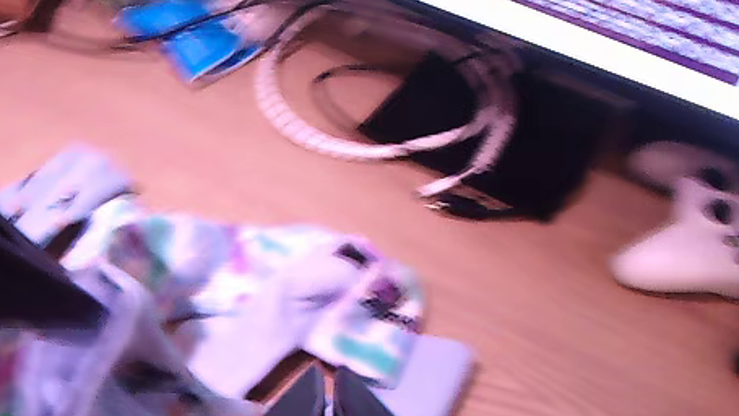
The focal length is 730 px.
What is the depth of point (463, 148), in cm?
61.4
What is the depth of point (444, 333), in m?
0.506
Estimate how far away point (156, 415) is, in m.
0.293
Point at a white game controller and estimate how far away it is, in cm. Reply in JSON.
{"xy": [721, 246], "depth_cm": 51.6}
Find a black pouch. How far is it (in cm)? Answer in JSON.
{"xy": [541, 166], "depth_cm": 61.1}
